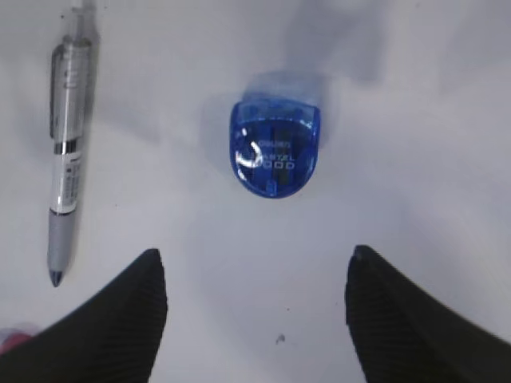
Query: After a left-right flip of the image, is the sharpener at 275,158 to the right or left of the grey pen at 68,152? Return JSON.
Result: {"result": "left"}
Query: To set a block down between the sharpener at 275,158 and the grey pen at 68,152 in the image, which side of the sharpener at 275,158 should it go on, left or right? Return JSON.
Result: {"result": "left"}
